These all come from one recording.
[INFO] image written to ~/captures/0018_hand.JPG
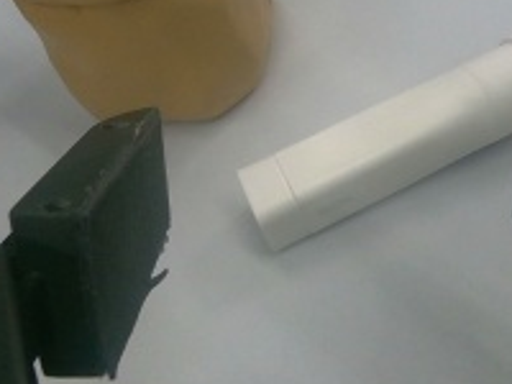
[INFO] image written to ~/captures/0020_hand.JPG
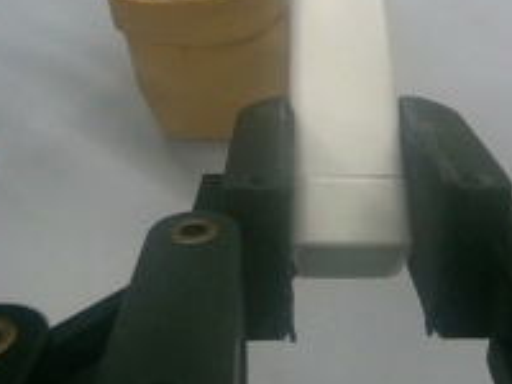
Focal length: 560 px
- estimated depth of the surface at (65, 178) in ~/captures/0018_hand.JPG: 8.0 centimeters
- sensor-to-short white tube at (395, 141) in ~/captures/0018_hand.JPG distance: 14.4 centimeters
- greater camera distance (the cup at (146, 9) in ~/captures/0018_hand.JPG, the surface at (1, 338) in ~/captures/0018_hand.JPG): The cup at (146, 9) in ~/captures/0018_hand.JPG
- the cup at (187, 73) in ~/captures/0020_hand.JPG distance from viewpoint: 19.5 centimeters
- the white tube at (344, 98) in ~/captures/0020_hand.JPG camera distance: 8.5 centimeters
